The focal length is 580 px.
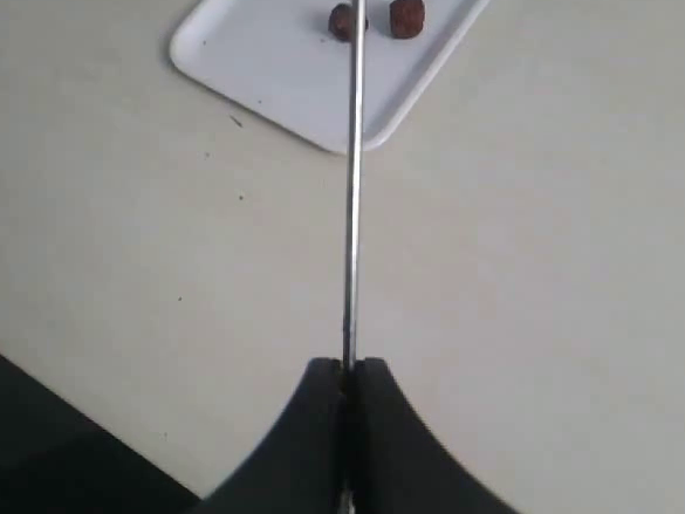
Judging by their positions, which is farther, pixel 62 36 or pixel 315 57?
pixel 62 36

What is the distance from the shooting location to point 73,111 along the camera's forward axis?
0.441m

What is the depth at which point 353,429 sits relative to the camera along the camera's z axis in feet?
0.344

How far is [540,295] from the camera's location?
13.01 inches

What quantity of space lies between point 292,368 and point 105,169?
0.671ft

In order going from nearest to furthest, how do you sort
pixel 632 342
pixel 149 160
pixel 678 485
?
pixel 678 485, pixel 632 342, pixel 149 160

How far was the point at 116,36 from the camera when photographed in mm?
460

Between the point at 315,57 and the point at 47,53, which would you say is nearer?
the point at 315,57

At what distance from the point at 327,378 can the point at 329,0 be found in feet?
1.283

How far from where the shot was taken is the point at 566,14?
39.0 centimetres

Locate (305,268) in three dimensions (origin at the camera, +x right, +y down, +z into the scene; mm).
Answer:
(-24, 7, 362)

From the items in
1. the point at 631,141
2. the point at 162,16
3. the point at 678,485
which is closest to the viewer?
the point at 678,485

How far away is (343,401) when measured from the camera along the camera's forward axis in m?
0.104

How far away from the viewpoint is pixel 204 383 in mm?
350

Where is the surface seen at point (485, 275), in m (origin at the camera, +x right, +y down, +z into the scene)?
(0.084, 0.011, 0.340)

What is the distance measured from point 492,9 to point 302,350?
0.268 meters

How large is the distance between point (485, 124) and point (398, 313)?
0.448ft

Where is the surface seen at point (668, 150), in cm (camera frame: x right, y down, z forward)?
(19.4, -6.4, 34.5)

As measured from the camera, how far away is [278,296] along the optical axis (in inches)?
14.15

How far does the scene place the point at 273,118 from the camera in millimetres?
400

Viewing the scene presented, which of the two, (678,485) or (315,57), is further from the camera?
(315,57)

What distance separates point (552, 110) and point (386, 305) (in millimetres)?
164

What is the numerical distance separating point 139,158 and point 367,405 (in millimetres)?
365
